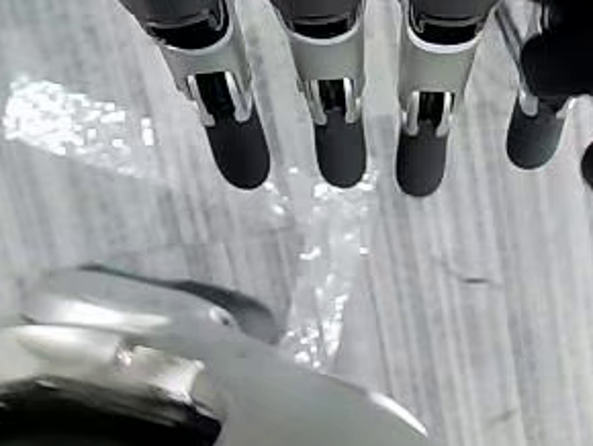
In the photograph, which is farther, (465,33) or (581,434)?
(581,434)

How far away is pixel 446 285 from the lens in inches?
22.94

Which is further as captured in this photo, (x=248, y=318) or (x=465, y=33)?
(x=248, y=318)

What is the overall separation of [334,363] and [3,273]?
30.8 centimetres

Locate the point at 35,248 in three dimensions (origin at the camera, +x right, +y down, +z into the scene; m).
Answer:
(-0.228, 0.026, 0.597)

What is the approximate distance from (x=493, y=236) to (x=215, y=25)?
1.611ft

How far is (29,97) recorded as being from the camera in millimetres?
586

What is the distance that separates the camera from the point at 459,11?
0.122 m

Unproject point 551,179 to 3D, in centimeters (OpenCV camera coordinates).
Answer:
(24.3, -4.3, 57.0)

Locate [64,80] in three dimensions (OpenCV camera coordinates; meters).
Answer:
(-0.192, -0.117, 0.583)

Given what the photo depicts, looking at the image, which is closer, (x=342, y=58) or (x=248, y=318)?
(x=342, y=58)

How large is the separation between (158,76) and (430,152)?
0.449 metres

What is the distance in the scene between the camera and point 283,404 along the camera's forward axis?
17.7 cm

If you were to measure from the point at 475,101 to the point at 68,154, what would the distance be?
1.195 feet

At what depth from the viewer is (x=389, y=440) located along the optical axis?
6.64 inches

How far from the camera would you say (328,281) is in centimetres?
58.8

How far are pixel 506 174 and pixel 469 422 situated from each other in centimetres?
25.1

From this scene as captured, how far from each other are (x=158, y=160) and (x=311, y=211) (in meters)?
0.141

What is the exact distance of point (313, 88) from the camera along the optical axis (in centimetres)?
15.9

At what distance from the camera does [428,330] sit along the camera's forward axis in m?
0.587

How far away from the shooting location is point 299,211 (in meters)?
0.583
